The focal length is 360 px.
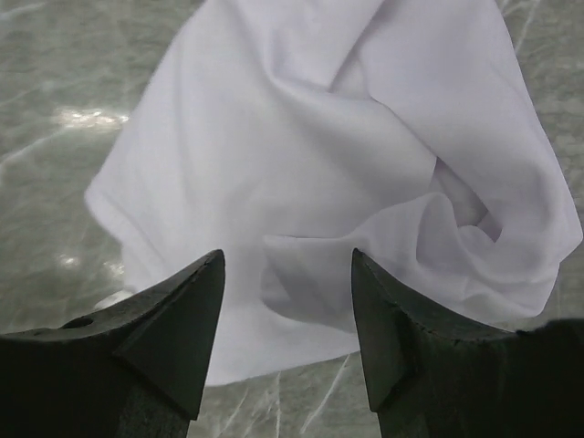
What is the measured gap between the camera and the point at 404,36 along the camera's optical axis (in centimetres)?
15.3

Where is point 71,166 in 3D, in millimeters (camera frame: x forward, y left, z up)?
(220, 141, 32)

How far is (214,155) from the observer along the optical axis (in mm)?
176

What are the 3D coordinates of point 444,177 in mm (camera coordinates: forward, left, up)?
(169, -69, 19)

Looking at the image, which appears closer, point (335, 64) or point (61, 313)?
point (335, 64)

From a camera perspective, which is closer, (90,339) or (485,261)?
(90,339)

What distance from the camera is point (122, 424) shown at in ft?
0.23

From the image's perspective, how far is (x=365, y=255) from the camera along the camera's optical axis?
0.450 feet

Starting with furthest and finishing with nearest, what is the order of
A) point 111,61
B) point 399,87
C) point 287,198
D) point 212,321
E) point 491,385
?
point 111,61, point 287,198, point 399,87, point 212,321, point 491,385

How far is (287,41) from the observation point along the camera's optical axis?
0.15 m

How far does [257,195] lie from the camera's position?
177mm

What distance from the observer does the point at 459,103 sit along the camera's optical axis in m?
0.14

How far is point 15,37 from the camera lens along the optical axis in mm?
210

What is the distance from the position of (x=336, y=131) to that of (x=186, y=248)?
97mm

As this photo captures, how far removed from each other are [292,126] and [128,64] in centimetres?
12.3

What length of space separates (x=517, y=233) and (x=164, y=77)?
0.18 metres
